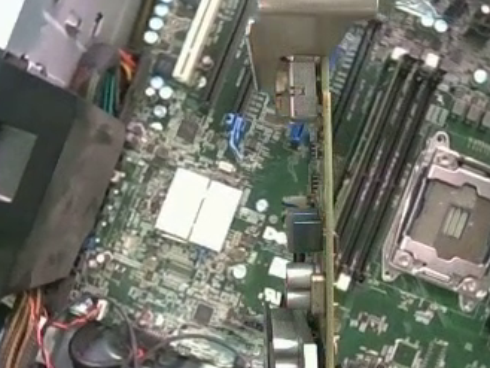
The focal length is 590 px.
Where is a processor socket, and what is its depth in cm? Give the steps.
Pixel: (456, 215)
Edge pixels: (431, 281), (478, 161)
Size in pixels = sqrt((478 - 431)**2 + (281 - 161)**2) = 129 px
Physical size ~ 8.4 cm
Depth = focal length * physical size / size in pixels = 590 * 8.4 / 129 = 38.4 cm
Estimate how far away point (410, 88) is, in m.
0.377
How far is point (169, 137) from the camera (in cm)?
37.6
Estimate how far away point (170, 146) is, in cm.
37.6
